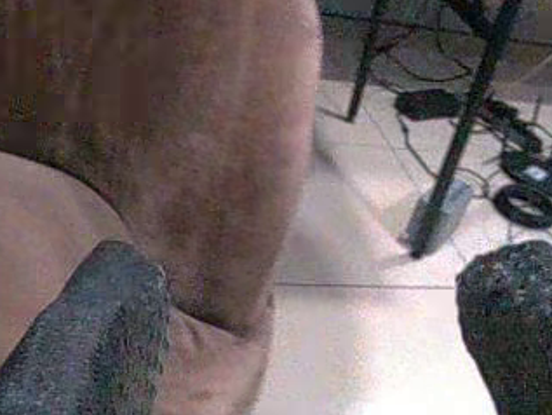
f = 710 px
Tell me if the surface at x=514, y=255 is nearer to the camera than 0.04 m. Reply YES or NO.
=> NO.
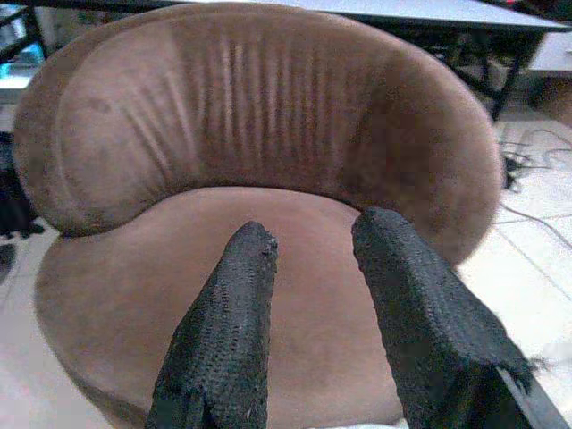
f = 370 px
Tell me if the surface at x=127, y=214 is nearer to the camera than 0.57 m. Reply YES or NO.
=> NO.
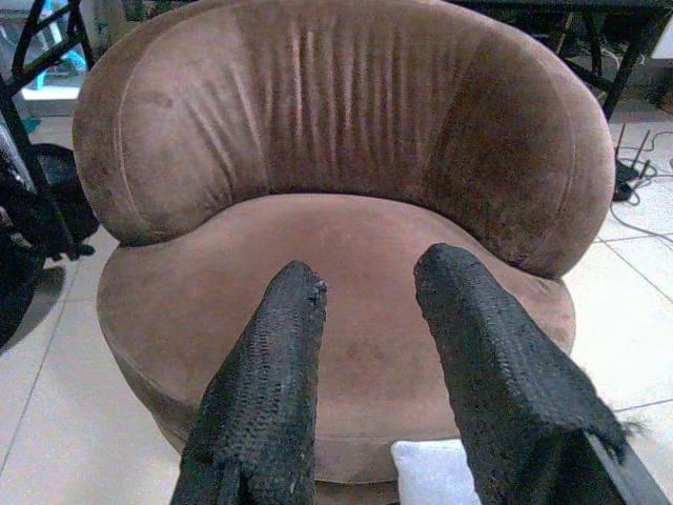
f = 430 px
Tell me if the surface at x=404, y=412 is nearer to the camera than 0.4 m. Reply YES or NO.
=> NO.
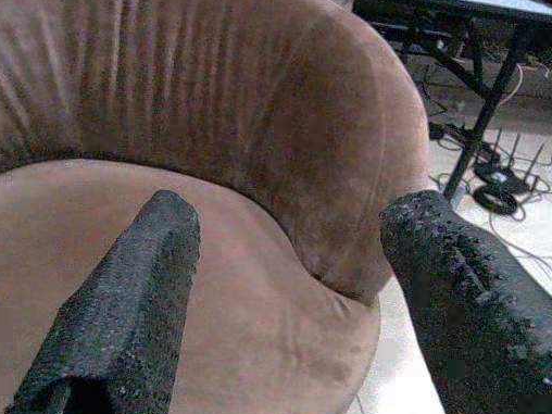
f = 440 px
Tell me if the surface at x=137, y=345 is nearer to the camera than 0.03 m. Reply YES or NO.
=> NO.
